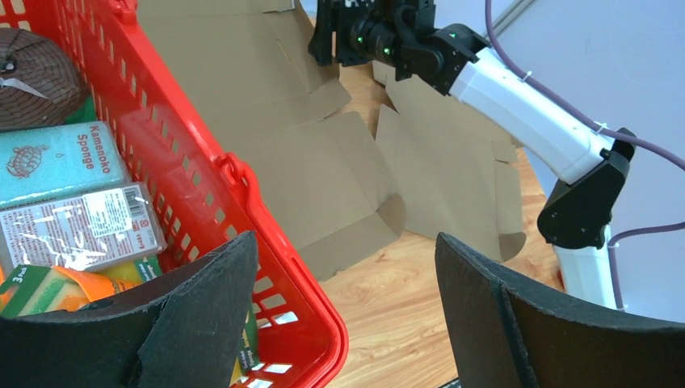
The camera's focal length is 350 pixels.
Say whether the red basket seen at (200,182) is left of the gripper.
Yes
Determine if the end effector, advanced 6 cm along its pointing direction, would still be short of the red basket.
Yes
